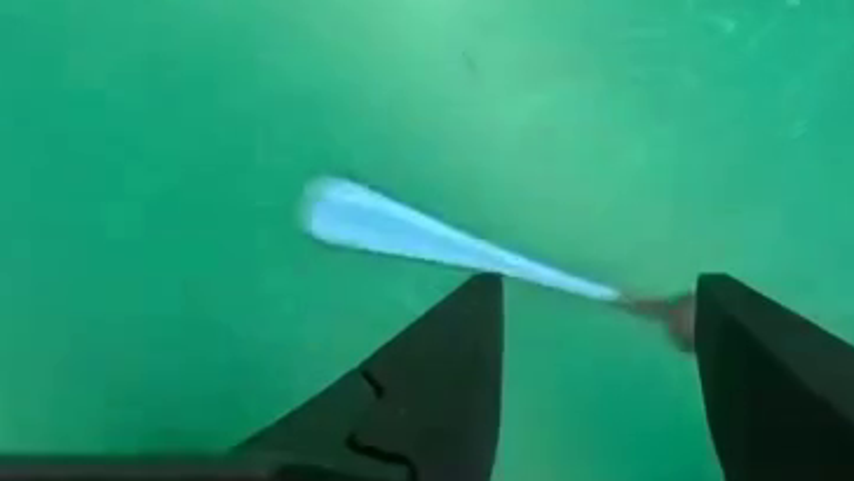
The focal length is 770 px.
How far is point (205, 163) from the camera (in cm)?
20.6
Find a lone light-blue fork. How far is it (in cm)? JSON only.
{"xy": [407, 231], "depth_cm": 22.2}
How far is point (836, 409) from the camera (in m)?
0.067
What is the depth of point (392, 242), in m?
0.222
